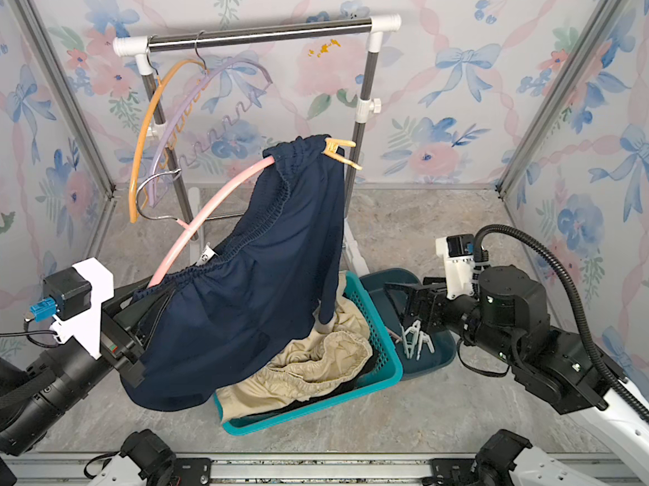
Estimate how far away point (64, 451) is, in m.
0.79
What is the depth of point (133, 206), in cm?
67.5
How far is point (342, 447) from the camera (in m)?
0.80
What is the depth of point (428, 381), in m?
0.88
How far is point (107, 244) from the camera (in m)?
1.11
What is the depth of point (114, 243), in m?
1.10
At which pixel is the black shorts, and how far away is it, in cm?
(370, 368), 81.5 cm
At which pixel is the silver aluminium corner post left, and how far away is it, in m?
(61, 79), 0.973 m
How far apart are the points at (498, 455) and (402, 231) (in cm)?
59.4
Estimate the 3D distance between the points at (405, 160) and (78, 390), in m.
1.05
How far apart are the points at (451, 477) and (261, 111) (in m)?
0.90
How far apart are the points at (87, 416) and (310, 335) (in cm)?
47.5
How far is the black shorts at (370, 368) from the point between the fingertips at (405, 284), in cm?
21.9
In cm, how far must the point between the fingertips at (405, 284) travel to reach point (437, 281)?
5.3
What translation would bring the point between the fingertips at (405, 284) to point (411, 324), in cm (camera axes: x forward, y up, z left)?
-7.8, -5.0, 1.5
